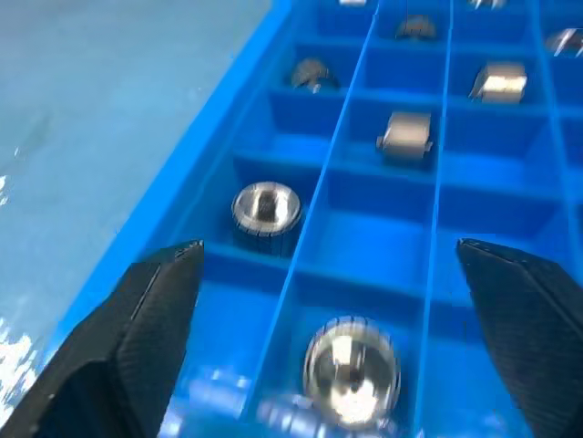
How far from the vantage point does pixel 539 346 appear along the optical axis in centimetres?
6.8

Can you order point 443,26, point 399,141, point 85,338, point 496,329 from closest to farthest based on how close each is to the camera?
point 85,338 → point 496,329 → point 399,141 → point 443,26

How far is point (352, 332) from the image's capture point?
0.436ft

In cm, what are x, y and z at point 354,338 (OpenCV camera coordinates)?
(2.3, 4.3, 13.2)

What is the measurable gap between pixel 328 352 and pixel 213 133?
0.11m

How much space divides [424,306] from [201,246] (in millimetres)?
84

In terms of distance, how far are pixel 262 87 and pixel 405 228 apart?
0.11 metres

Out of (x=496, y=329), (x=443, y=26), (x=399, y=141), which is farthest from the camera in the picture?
(x=443, y=26)

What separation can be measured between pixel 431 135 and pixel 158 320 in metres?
0.17

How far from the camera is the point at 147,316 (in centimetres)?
6.6

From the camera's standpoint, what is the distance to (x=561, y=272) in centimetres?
7.3

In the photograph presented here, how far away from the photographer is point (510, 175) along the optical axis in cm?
19.3

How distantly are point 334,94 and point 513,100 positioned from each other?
98 millimetres

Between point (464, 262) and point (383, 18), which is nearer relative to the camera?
point (464, 262)

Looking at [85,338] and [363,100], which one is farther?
[363,100]

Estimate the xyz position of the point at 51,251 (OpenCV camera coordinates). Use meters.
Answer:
(-0.150, 0.019, 0.220)

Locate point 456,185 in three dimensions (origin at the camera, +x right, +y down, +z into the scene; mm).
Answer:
(75, -16, 165)

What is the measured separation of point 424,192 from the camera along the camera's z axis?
171 mm

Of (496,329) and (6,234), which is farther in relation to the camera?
(6,234)

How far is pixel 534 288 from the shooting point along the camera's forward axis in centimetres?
7.0

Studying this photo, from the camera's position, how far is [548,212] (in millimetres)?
156

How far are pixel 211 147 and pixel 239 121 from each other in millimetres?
27

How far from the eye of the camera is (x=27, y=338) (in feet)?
0.61
